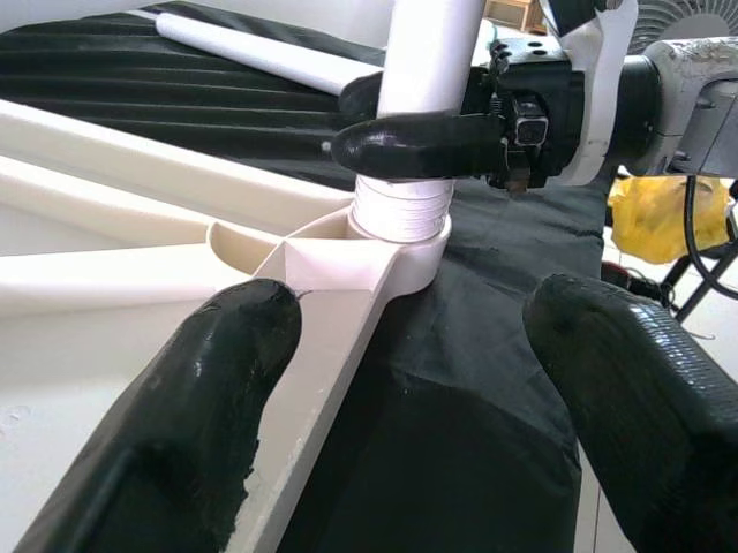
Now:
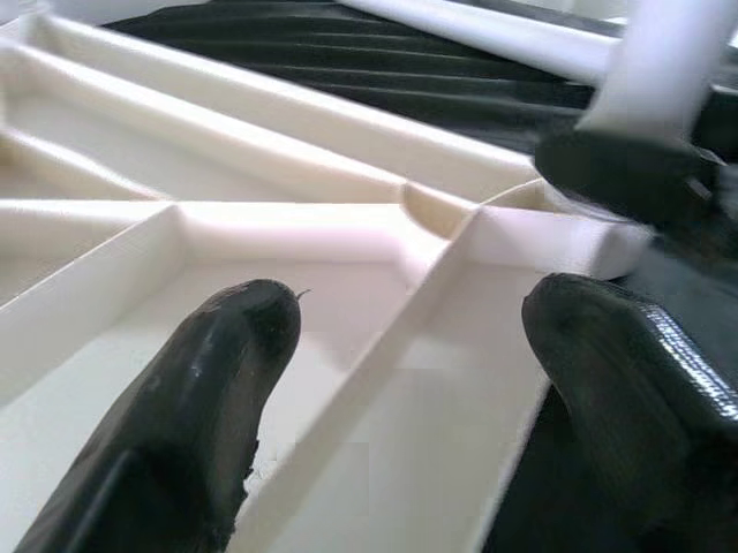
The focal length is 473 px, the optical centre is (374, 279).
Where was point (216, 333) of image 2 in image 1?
on the gripper
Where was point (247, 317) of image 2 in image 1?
on the gripper
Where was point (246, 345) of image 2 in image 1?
on the gripper
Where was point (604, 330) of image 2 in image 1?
on the gripper
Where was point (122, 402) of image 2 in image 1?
on the gripper
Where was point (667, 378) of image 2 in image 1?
on the gripper
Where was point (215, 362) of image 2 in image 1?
on the gripper
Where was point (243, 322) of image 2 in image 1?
on the gripper
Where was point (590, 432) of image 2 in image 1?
on the gripper
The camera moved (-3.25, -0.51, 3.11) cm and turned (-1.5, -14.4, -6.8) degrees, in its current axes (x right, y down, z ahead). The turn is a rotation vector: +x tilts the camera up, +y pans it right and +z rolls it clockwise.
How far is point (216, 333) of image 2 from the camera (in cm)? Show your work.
Same point in image 1: it moves with the camera, so can't triangulate
Depth by eye ≈ 7.0 cm
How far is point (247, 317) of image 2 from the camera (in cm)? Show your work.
Same point in image 1: it moves with the camera, so can't triangulate
Depth by eye ≈ 7.9 cm
